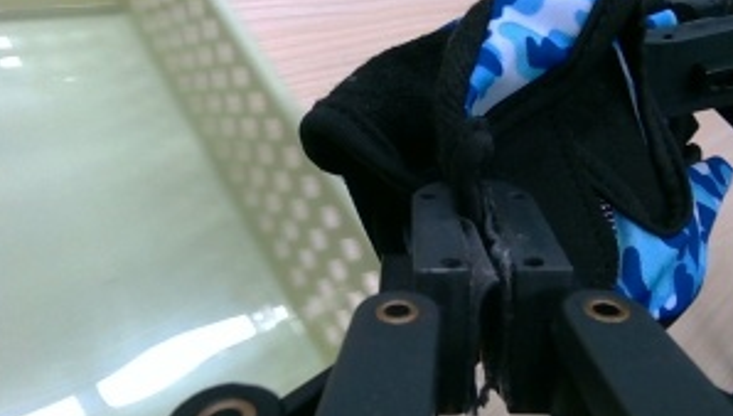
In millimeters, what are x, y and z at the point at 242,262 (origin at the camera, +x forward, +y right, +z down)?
(257, -57, 25)

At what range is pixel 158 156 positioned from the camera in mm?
275

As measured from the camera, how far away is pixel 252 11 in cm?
36.3

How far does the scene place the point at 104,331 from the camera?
223mm

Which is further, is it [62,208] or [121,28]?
[121,28]

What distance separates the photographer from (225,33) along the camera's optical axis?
23.1 centimetres

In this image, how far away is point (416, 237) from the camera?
3.19 inches

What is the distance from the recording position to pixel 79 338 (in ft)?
0.719

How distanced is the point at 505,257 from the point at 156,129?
248mm

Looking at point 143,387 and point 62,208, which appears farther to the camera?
point 62,208

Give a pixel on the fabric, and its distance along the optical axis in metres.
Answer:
(569,136), 0.103 metres

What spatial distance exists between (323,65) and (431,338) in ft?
1.037

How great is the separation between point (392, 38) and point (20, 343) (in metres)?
0.297

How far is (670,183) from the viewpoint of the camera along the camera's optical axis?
10.7 centimetres

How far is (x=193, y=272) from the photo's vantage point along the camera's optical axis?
248 mm

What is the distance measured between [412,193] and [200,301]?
0.548 ft

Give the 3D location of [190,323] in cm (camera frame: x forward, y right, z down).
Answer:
(23.5, -7.3, 4.8)

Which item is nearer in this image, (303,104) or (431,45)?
(431,45)
